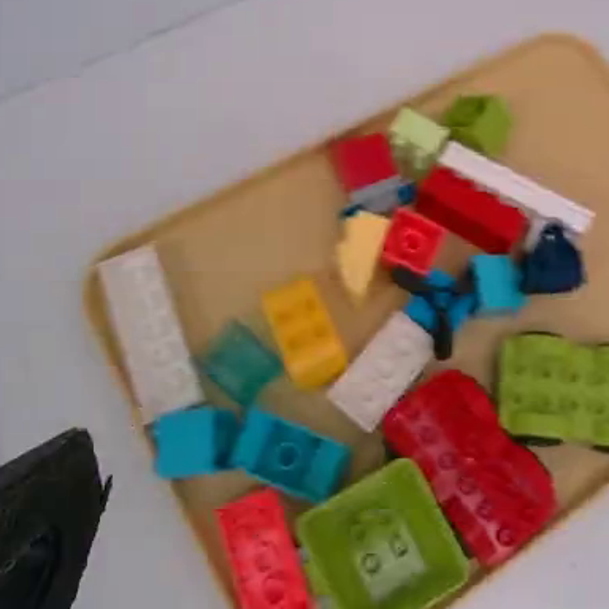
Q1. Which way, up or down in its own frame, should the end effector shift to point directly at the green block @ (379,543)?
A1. down

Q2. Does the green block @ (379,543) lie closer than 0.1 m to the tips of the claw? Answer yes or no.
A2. no

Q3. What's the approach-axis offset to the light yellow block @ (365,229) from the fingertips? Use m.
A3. 0.256

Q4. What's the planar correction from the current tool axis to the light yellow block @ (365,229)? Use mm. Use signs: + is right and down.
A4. -20, 83

